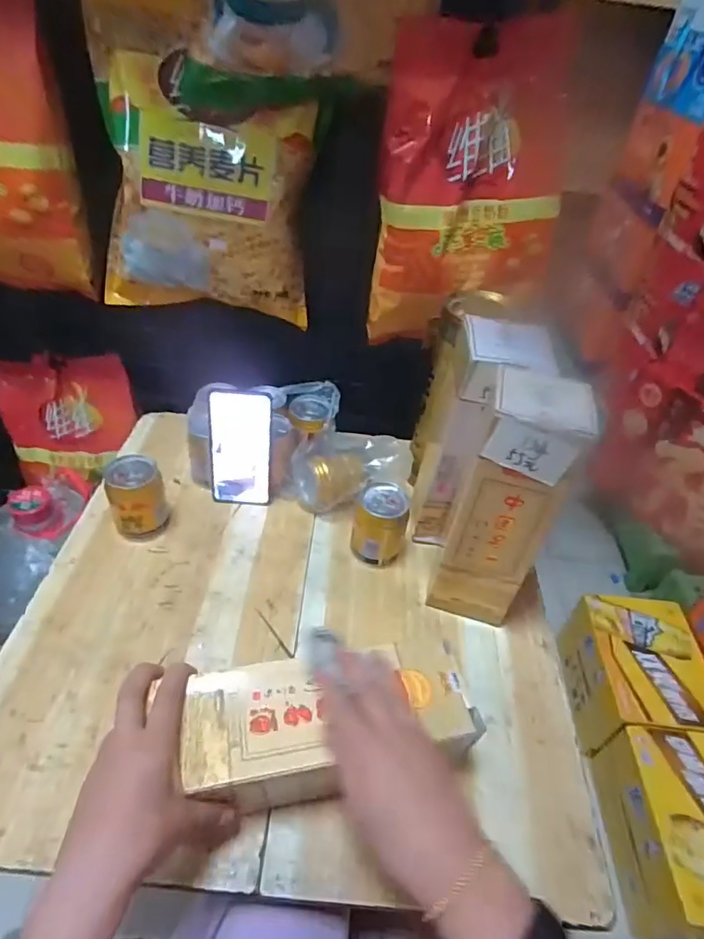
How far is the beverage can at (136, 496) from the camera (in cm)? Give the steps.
Edges: (124, 455), (148, 538)
Physical span across the line of sight ≈ 10.5 cm
Span in the image = √((148 - 124)² + (538 - 455)²) = 86 px
Focal length ≈ 540 px
Distance = focal length · physical span / span in the image = 540 · 10.5 / 86 = 65.9 cm
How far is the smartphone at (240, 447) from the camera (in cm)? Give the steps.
Edges: (240, 391), (240, 504)
Physical span across the line of sight ≈ 14.4 cm
Span in the image = 504 - 391 = 113 px
Distance = focal length · physical span / span in the image = 540 · 14.4 / 113 = 68.8 cm
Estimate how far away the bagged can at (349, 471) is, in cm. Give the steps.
Edges: (292, 490), (410, 442)
Physical span across the line of sight ≈ 17.0 cm
Span in the image = √((410 - 292)² + (490 - 442)²) = 127 px
Distance = focal length · physical span / span in the image = 540 · 17.0 / 127 = 72.3 cm
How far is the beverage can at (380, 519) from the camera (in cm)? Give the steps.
Edges: (388, 482), (372, 565)
Physical span across the line of sight ≈ 10.4 cm
Span in the image = √((388 - 372)² + (565 - 482)²) = 85 px
Distance = focal length · physical span / span in the image = 540 · 10.4 / 85 = 66.1 cm
